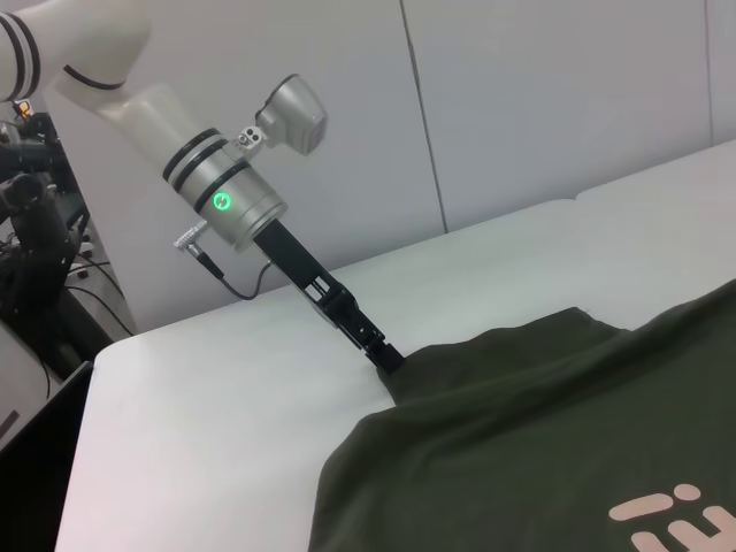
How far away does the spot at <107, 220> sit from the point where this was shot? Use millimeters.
about 805 mm

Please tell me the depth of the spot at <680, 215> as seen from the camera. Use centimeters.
about 75.2 cm

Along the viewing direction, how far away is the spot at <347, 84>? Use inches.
about 31.9 in

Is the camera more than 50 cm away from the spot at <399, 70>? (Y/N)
Y

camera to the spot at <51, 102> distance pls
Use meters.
about 0.749 m

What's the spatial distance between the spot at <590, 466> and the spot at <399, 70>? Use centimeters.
about 54.1 cm

